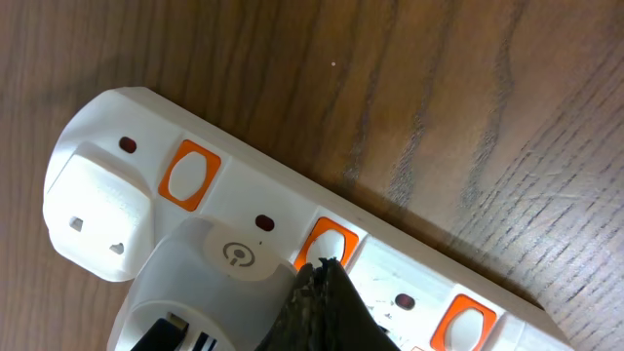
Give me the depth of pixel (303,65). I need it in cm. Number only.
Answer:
11.6
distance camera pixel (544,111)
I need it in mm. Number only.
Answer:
105
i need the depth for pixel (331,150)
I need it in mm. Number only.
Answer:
124
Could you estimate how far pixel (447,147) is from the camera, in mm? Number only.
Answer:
115
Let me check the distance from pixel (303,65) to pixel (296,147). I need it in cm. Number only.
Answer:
3.1
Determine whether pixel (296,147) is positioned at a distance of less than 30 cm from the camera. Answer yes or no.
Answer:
Yes.
